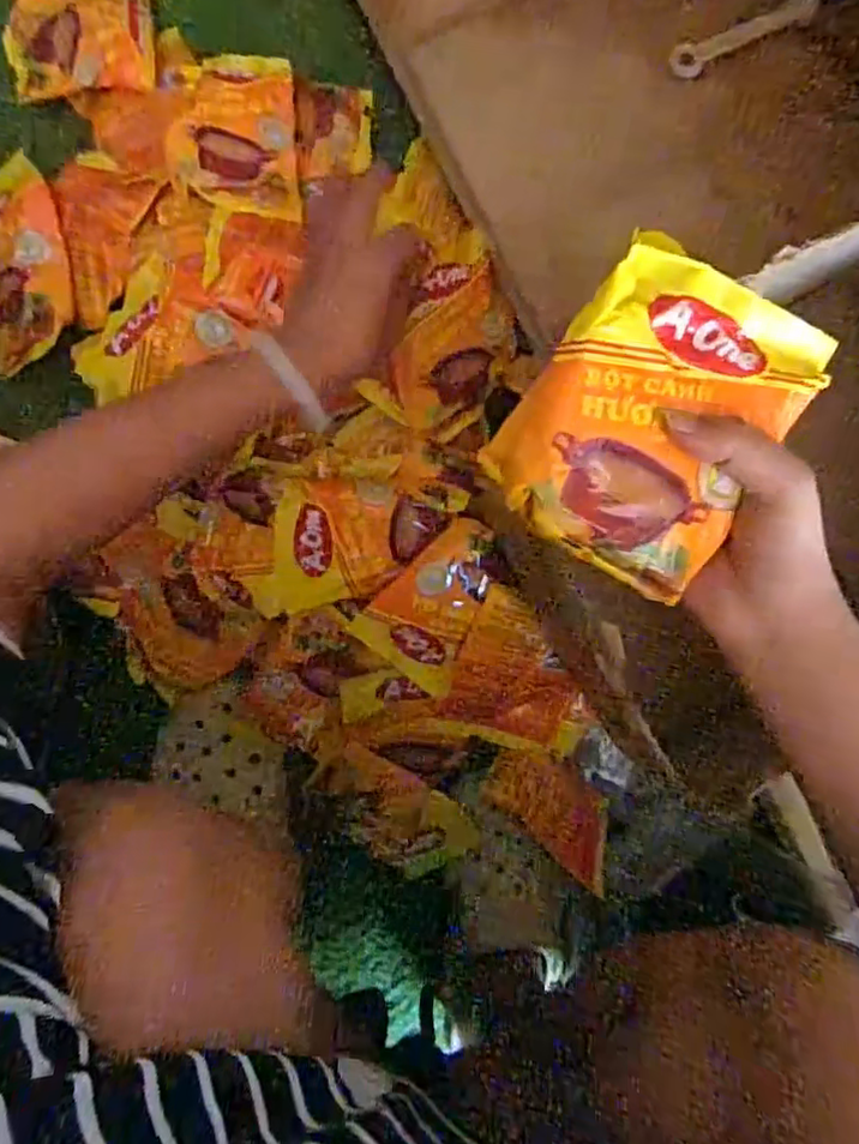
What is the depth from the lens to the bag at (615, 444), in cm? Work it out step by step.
Edges: (743, 285), (568, 550)
Real size across the line of sight ≈ 13.1 cm
Apparent size = √((743 − 568)² + (550 − 285)²) = 318 px
Focal length ≈ 730 px
Depth = focal length × real size ÷ apparent size = 730 × 13.1 ÷ 318 = 30.1 cm
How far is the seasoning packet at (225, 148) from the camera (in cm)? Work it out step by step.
Edges: (233, 55), (233, 211)
Real size across the line of sight ≈ 11.3 cm
Apparent size = 211 − 55 = 156 px
Depth = focal length × real size ÷ apparent size = 730 × 11.3 ÷ 156 = 52.9 cm
